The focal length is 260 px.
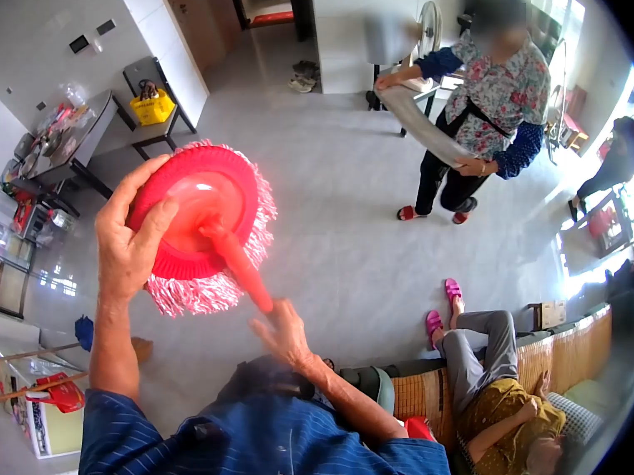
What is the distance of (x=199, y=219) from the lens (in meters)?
0.250

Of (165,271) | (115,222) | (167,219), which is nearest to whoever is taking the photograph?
(115,222)

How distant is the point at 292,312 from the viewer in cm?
44.8

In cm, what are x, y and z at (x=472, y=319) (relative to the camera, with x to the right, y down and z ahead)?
(80.0, 40.6, 107.6)

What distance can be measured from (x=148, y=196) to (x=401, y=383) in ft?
3.431

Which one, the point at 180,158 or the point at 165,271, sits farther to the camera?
the point at 165,271

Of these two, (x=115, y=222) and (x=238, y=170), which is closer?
(x=115, y=222)

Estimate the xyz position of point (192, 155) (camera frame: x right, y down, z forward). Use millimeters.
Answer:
(-117, -79, 217)

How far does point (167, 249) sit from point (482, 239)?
1.571 meters

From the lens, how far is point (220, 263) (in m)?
0.310

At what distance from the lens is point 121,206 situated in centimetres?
17.7

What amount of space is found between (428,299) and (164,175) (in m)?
1.440

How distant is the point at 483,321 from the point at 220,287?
1190mm

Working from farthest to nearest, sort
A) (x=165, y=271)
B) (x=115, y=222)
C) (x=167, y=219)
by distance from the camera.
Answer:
(x=165, y=271) > (x=167, y=219) > (x=115, y=222)

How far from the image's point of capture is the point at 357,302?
133.5cm

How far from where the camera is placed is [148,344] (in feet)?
4.067

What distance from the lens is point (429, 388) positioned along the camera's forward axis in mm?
852

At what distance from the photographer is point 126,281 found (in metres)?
0.187

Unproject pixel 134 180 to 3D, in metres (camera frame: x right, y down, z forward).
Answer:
(-0.161, -0.052, 0.183)

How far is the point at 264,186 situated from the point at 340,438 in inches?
14.63

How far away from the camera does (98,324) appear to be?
7.59 inches

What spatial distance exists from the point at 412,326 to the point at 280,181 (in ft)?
3.783
